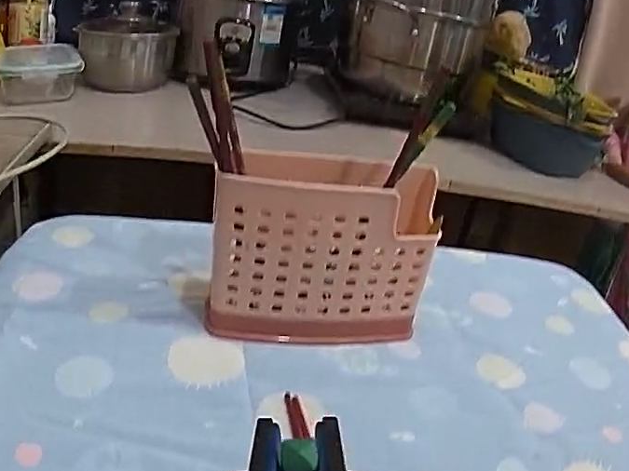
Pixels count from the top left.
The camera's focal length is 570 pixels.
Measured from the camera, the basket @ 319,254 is 44.7 centimetres away.
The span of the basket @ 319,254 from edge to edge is 17.9 centimetres.
